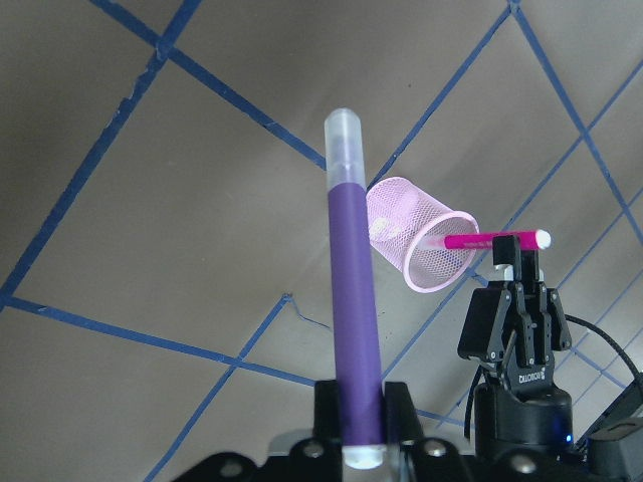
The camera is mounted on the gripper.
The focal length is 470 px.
Question: Of the two, pixel 380,398 and pixel 74,449, which one is farther back?
Answer: pixel 74,449

Question: Quick one: depth of pixel 342,133?
Answer: approximately 19.6 cm

Question: What's the spatial distance between pixel 74,449 and pixel 380,398?
Answer: approximately 46.7 cm

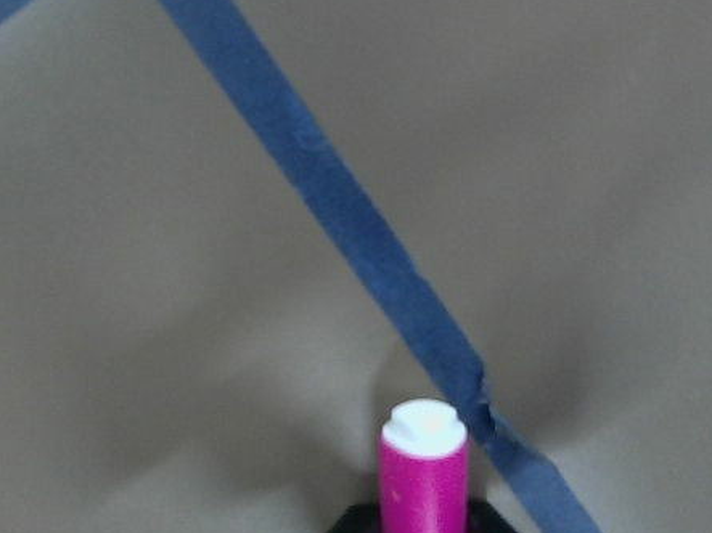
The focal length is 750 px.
Question: Quick one: depth of pixel 481,207?
Answer: approximately 13.5 cm

Question: What's the spatial distance between pixel 685,344 and pixel 584,347?
Answer: approximately 2.0 cm

